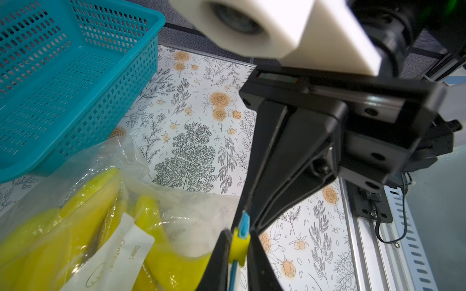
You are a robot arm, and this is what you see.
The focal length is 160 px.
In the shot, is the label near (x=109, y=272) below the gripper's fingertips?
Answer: Yes
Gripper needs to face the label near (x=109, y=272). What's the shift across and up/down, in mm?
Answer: 114 millimeters to the left, then 75 millimeters down
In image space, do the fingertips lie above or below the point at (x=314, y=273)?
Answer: Above
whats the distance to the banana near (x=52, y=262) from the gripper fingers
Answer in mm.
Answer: About 186 millimeters
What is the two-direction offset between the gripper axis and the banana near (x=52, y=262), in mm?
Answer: 170 millimeters to the left, then 72 millimeters down
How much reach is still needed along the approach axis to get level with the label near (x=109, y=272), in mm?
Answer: About 21 millimeters
